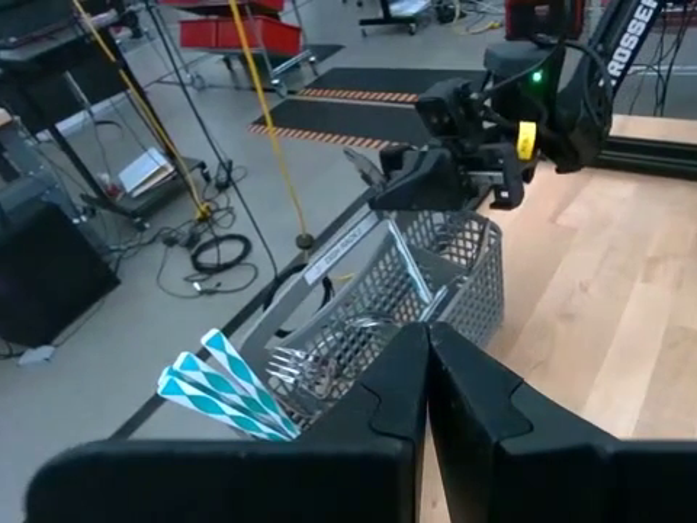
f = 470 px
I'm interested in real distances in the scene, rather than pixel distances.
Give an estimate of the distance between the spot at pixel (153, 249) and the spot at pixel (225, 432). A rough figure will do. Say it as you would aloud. One hundred thirty-five centimetres
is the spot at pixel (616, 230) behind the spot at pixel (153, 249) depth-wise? No
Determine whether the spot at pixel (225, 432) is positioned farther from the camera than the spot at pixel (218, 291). No
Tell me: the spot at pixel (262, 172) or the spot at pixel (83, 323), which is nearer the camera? The spot at pixel (83, 323)
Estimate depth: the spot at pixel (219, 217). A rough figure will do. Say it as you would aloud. Two hundred sixty-four centimetres
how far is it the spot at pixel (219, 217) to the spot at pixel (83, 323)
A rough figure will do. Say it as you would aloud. Eighty-three centimetres
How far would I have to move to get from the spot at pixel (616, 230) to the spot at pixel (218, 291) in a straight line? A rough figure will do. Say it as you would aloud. One hundred eighty-two centimetres
